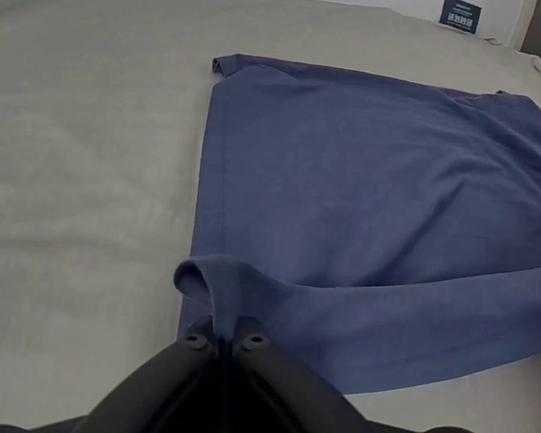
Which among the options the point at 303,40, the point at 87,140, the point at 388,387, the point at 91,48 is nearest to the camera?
the point at 388,387

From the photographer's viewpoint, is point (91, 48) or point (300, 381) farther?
point (91, 48)

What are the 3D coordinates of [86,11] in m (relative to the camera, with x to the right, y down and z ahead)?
(-0.430, -0.485, 0.575)

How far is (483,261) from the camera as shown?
0.215 metres

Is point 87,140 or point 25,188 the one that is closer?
point 25,188

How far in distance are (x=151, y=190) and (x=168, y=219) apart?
0.113ft

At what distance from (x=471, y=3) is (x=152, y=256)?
52.18 inches

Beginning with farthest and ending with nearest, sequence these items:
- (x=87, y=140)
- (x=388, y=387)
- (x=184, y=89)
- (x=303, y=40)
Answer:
(x=303, y=40) > (x=184, y=89) > (x=87, y=140) > (x=388, y=387)

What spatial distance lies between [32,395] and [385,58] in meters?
0.662

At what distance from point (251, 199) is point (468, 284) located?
16.7 centimetres

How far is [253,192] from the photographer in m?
0.245

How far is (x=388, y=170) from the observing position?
268mm

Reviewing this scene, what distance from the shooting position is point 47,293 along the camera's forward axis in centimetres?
18.4

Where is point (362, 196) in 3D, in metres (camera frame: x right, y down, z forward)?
(0.072, -0.015, 0.247)

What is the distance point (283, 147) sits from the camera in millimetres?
278

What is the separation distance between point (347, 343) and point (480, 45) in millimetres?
1093

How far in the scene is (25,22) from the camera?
0.519 metres

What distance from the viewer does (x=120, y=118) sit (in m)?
0.310

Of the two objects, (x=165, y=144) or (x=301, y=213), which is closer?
(x=301, y=213)

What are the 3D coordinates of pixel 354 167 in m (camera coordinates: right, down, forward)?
(0.072, -0.040, 0.268)

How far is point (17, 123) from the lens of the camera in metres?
0.283

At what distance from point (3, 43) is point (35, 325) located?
2.054ft

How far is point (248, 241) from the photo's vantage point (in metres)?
0.214
